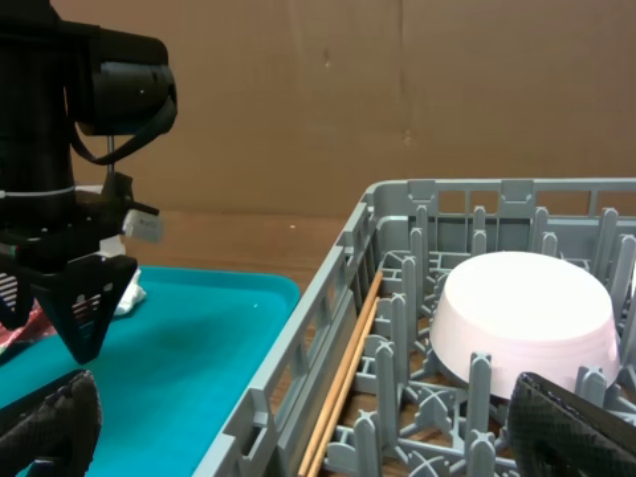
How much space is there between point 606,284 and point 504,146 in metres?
0.220

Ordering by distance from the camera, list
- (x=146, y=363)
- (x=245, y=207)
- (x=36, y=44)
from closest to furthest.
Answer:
(x=36, y=44) → (x=146, y=363) → (x=245, y=207)

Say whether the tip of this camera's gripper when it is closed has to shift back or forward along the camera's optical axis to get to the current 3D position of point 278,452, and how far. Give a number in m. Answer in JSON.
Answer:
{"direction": "forward", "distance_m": 0.137}

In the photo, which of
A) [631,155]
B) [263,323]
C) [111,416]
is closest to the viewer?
[111,416]

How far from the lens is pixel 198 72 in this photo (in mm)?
648

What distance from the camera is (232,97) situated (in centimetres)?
64.6

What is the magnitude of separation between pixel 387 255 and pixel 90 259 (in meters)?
0.303

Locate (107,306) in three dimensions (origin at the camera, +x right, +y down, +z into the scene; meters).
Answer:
(-0.147, 0.048, 0.294)

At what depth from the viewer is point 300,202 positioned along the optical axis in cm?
68.5

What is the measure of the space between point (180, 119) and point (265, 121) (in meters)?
0.158

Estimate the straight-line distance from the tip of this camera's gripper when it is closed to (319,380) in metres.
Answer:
0.201

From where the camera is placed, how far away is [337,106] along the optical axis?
59.5 cm

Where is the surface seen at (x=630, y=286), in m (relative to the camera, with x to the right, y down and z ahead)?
(0.245, 0.038, 0.345)

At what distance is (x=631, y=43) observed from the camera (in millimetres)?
455

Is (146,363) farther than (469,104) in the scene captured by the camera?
No

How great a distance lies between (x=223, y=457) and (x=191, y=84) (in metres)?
0.606

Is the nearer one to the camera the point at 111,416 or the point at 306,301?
the point at 306,301

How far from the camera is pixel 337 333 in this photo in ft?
1.061

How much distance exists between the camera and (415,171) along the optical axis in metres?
0.597

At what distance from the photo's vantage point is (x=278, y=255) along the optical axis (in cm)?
57.8

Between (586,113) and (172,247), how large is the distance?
565mm

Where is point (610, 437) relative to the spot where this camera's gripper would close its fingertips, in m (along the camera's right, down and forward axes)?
(0.048, -0.004, -0.028)

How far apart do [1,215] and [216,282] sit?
0.891 feet

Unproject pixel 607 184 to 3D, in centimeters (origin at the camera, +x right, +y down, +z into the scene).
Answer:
(27.1, -5.0, 40.9)

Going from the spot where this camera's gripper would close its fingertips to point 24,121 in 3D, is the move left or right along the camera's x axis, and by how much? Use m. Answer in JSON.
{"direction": "left", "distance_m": 0.171}

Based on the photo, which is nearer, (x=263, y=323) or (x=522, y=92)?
(x=263, y=323)

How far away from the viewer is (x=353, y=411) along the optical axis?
1.048 ft
